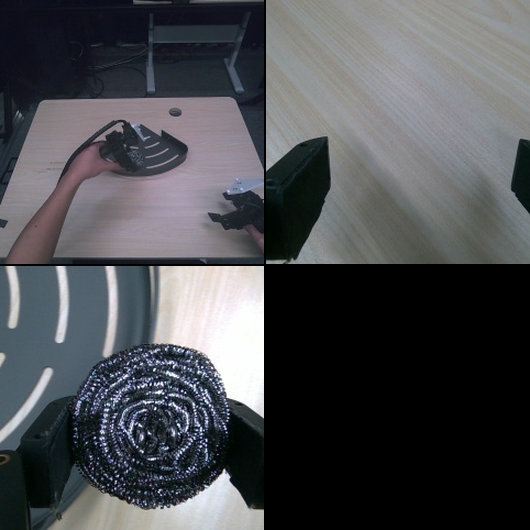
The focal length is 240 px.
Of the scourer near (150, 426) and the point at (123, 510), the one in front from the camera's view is the scourer near (150, 426).
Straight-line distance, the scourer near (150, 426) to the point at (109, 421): 1.3 centimeters.
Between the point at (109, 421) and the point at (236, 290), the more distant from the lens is the point at (236, 290).
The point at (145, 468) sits 7.7 centimeters from the camera.
